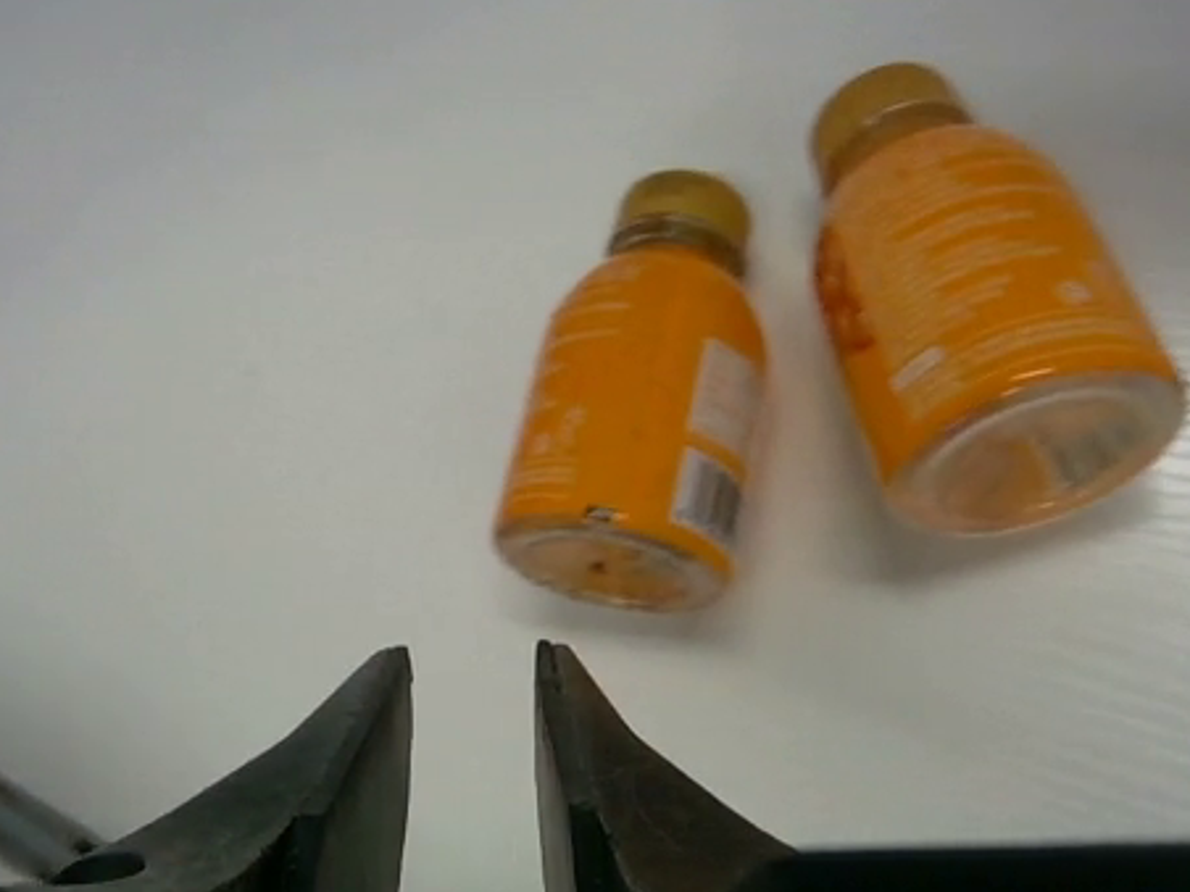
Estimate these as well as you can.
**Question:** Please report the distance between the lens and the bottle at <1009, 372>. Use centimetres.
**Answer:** 20.5 centimetres

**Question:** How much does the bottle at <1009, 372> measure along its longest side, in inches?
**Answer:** 4.7 inches

